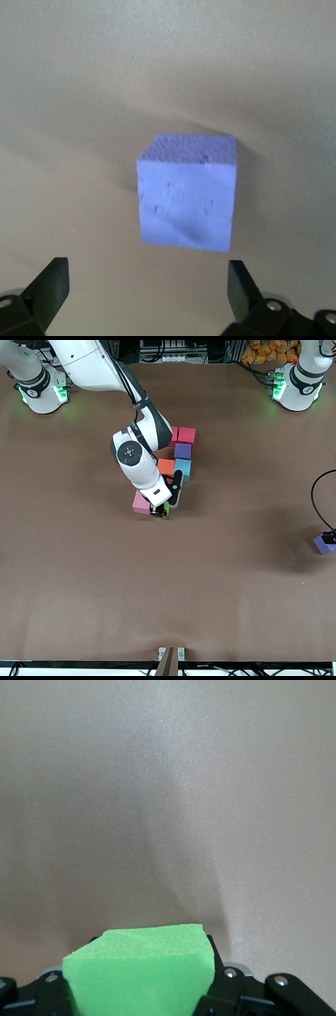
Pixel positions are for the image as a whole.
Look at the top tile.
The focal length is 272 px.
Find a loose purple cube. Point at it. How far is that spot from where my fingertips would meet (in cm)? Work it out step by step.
Where the fingertips would meet: at (149, 273), depth ~ 16.4 cm
Loose purple cube: at (188, 193), depth ~ 16.4 cm
Forward = object depth - fingertip depth = 16.4 - 16.4 = 0.0 cm
Right of the fingertips ~ 2.4 cm
Down from the fingertips ~ -4.9 cm
Total distance = sqrt(forward**2 + right**2 + down**2) = sqrt(0.0**2 + 2.4**2 + (-4.9)**2) = 5.5 cm
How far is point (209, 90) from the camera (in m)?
0.20
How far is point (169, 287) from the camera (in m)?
0.28
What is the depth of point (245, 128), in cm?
20.1
